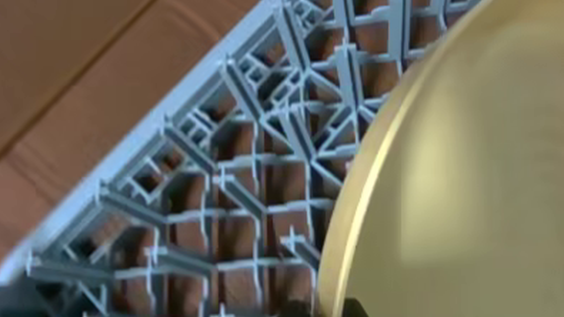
what is distance of the round yellow plate at (539, 202) to the camera
Measure in centimeters. The round yellow plate at (539, 202) sits about 14.3cm away.
Find the distance between the rack at (236, 193) and the camera. Measure in centimeters. The camera is 34.1cm from the rack at (236, 193).
What's the camera's distance to the point at (27, 294)? Measure in centimeters. About 32.5cm from the camera.
If I'm looking through this camera, how far away is the point at (403, 267)? Measure in centimeters. Close to 11.7cm.
Estimate depth: the point at (473, 89). Measure in centimeters. Maybe 12.2cm.
Of the point at (546, 202) and the point at (20, 290), which has the smaller depth? That's the point at (546, 202).
how far away is the point at (144, 170) from the camera in this shot
Measure in centimeters. The point at (144, 170) sits about 36.9cm away.
